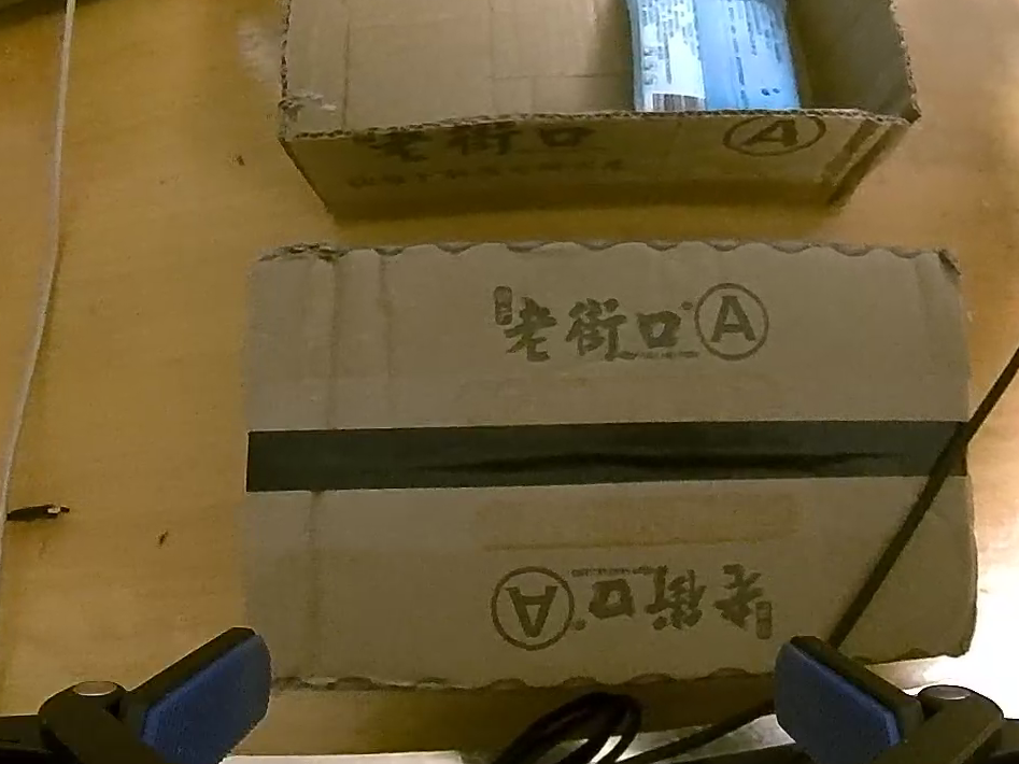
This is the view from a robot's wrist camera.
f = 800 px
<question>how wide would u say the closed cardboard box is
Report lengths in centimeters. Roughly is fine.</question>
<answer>13 centimetres.</answer>
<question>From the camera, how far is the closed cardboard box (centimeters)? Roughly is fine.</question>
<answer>22 centimetres.</answer>
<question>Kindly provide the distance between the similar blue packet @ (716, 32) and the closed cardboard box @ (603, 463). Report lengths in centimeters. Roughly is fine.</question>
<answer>21 centimetres.</answer>
